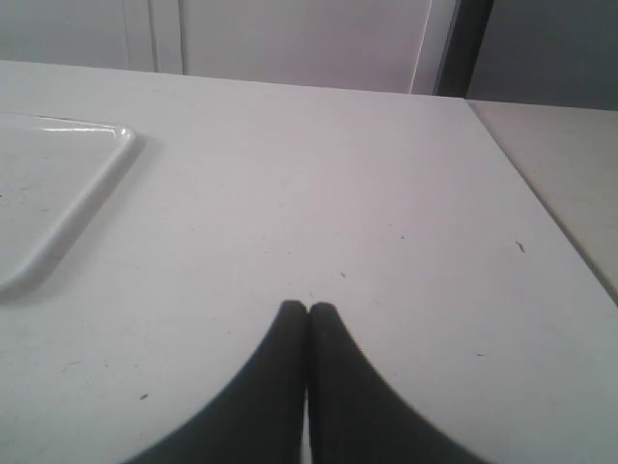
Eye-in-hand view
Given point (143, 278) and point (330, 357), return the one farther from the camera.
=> Point (143, 278).
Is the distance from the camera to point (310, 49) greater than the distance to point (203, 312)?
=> Yes.
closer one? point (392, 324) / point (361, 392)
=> Point (361, 392).
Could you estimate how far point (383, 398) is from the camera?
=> Roughly 76 mm.
